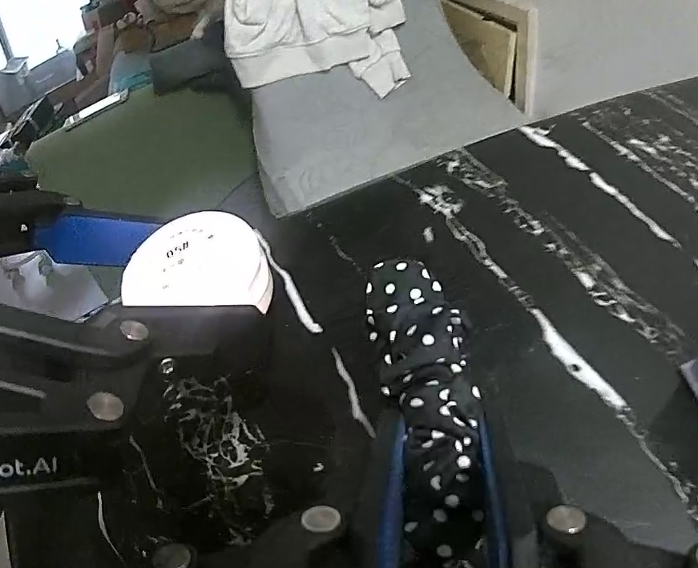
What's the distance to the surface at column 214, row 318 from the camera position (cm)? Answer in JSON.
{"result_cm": 13}

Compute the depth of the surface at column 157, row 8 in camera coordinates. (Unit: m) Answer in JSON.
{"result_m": 1.74}

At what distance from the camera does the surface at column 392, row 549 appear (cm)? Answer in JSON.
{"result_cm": 8}

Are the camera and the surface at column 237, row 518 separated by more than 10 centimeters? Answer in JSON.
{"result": true}

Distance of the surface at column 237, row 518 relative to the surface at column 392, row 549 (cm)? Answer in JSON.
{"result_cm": 11}

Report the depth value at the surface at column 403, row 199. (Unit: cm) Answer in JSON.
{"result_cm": 27}

